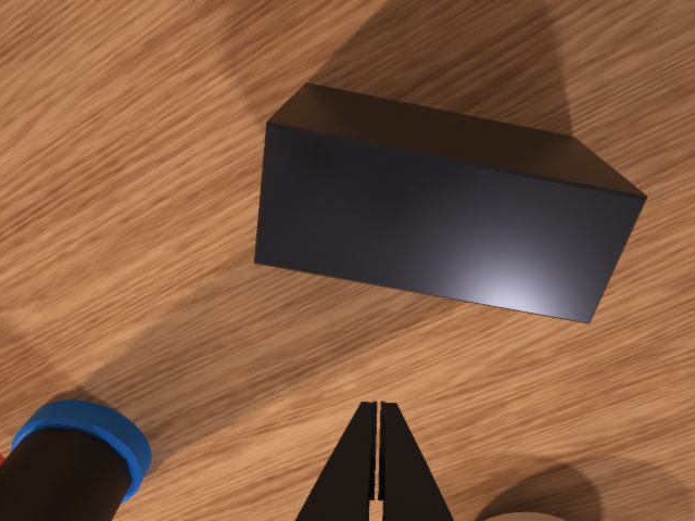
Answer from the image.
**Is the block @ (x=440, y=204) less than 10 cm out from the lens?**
no

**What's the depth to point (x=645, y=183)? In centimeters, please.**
That's 26.7 cm.

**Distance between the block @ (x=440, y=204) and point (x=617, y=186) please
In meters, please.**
Just about 0.066 m.

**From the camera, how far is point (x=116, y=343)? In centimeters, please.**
It's 34.6 cm away.

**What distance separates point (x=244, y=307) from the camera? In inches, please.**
Maybe 12.8 in.

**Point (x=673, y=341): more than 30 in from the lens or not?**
no

